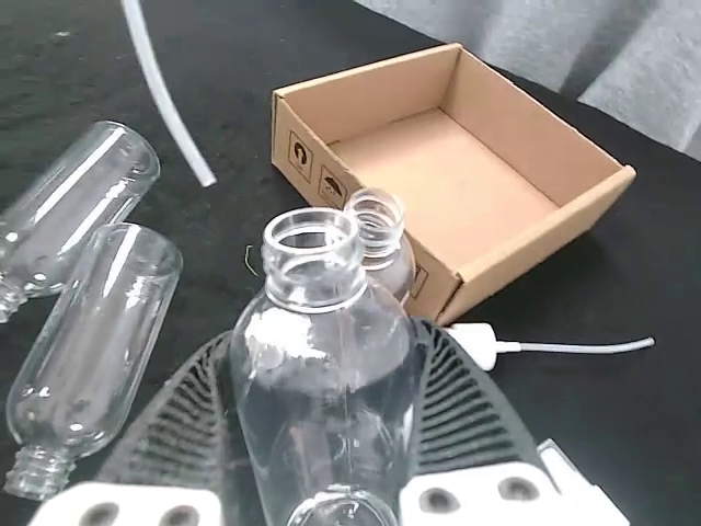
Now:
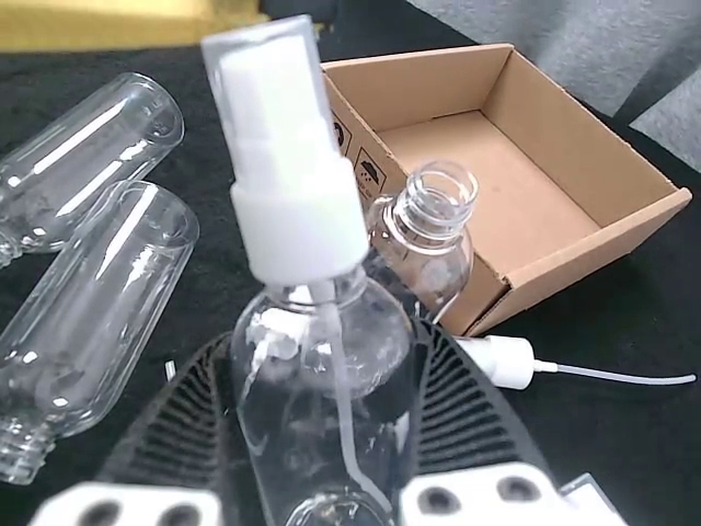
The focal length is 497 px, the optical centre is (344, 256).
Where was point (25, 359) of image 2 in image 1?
[41, 394]
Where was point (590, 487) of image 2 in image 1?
[553, 450]
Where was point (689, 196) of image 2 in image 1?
[633, 172]
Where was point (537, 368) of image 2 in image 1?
[500, 349]
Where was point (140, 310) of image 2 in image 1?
[138, 335]
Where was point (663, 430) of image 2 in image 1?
[624, 391]
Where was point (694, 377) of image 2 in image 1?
[653, 340]
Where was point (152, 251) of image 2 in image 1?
[143, 282]
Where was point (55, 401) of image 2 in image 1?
[71, 427]
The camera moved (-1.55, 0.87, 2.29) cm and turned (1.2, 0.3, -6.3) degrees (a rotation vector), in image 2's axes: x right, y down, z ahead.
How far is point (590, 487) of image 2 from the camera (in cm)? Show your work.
Same point in image 1: (553, 450)
Lens distortion: small
Corrected for the turn = (553, 450) rotated by (-1.2, -0.3, 6.3) degrees = (529, 484)
Shift in x = 529 - 590 = -61 px
Pixels from centre = 529 - 344 = 185 px
Depth = (focal length × move right - pixels from centre × move ahead) / shift = (497 × (-1.55) - 185 × 2.29) / (-61) = (-770.35 - 423.65) / (-61) = -1194 / (-61) = 19.6 cm
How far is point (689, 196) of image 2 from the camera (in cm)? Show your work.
Same point in image 1: (633, 172)
Lens distortion: small
Corrected for the turn = (633, 172) rotated by (-1.2, -0.3, 6.3) degrees = (636, 215)
Shift in x = 636 - 689 = -53 px
Pixels from centre = 636 - 344 = 292 px
Depth = (focal length × move right - pixels from centre × move ahead) / shift = (497 × (-1.55) - 292 × 2.29) / (-53) = (-770.35 - 668.68) / (-53) = -1439.03 / (-53) = 27.2 cm
